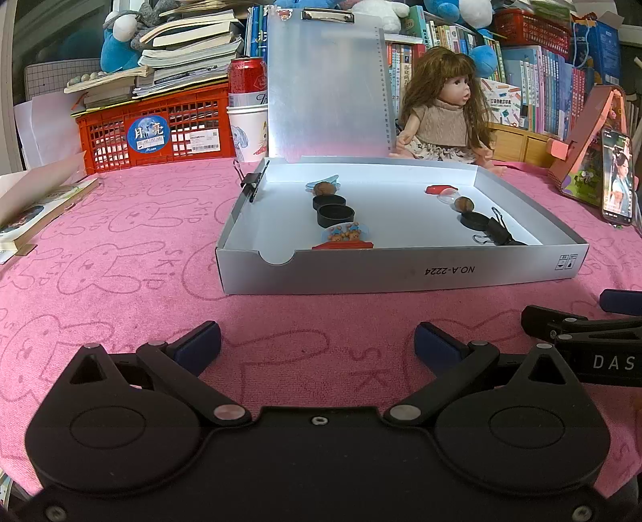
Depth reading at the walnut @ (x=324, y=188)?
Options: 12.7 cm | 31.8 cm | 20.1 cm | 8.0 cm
31.8 cm
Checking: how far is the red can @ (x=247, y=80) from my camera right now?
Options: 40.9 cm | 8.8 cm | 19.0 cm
40.9 cm
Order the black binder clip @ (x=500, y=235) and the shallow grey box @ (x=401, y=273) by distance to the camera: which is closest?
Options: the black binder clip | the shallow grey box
the shallow grey box
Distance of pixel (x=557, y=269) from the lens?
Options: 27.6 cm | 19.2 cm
19.2 cm
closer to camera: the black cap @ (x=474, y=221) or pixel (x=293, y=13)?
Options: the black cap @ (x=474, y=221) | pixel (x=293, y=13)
the black cap @ (x=474, y=221)
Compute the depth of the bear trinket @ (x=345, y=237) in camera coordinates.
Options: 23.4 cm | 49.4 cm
23.4 cm
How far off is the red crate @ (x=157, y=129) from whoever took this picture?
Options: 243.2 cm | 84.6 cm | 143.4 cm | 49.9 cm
49.9 cm
